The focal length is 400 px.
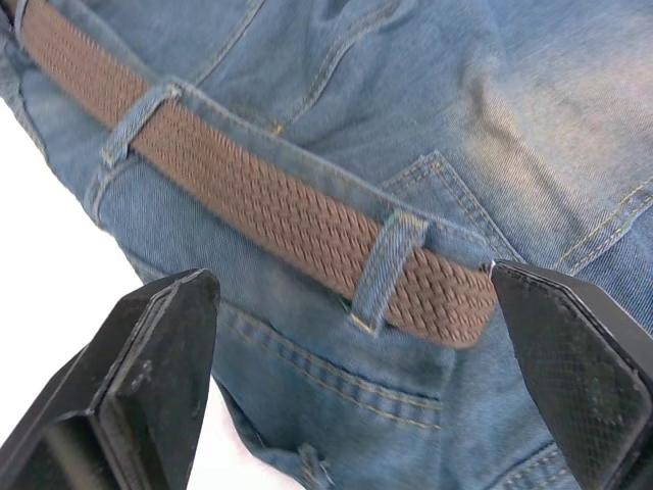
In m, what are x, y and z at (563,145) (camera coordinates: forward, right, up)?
(0.184, 0.111, 0.046)

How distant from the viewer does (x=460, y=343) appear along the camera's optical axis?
13.4cm

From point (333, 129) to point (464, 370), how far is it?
0.119 metres

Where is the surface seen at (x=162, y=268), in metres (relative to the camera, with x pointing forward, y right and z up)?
(0.174, -0.072, -0.012)

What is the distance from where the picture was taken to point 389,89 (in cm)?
19.1

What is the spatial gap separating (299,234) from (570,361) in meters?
0.101

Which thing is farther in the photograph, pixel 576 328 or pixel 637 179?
pixel 637 179

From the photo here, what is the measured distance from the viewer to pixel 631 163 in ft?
0.582

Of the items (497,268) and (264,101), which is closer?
(497,268)

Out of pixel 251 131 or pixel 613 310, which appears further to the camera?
pixel 251 131

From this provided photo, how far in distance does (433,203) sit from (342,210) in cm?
4.3

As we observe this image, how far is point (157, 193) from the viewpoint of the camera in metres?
0.182

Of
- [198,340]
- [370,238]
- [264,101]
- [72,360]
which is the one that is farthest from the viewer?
[264,101]

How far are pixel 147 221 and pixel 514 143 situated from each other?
0.173 metres

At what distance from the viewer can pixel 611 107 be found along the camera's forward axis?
7.55 inches

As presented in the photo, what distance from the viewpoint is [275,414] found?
15.7 centimetres

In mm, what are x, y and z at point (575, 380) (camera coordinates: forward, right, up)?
(69, 44, -24)

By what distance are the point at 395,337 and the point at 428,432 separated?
35 millimetres

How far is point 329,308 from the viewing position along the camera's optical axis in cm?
15.1

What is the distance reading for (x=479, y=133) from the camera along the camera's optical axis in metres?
0.184

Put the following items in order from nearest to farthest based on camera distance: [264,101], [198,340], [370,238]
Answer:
[198,340]
[370,238]
[264,101]

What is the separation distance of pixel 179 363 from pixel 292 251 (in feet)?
0.270

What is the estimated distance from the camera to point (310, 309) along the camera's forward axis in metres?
0.154
